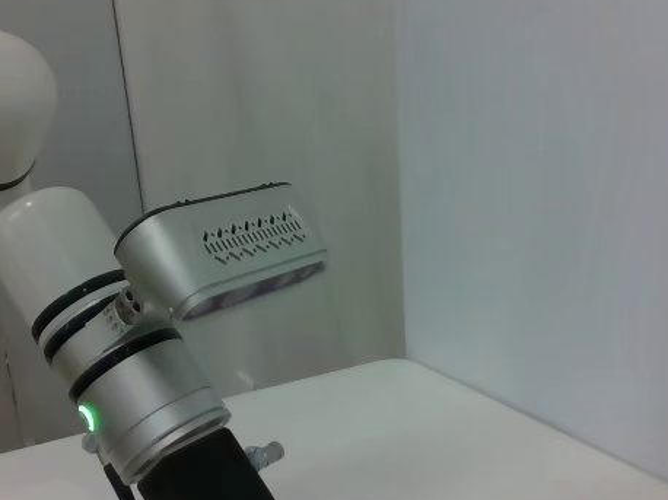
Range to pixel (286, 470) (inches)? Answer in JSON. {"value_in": 25.5}
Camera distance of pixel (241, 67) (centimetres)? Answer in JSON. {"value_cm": 135.7}
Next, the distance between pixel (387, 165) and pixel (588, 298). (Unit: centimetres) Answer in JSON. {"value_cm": 47.9}
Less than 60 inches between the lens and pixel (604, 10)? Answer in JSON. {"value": true}
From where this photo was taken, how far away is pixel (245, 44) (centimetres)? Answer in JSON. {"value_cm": 133.2}
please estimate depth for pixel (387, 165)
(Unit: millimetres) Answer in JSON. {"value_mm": 1088}
